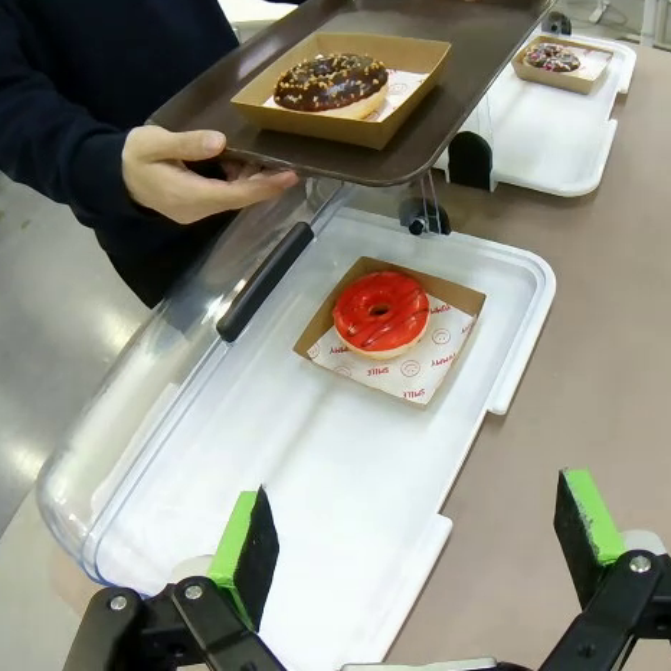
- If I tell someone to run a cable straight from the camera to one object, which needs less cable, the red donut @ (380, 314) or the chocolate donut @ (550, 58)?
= the red donut
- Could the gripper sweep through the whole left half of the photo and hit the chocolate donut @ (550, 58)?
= no
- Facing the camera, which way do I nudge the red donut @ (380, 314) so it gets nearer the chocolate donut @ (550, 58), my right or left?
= left
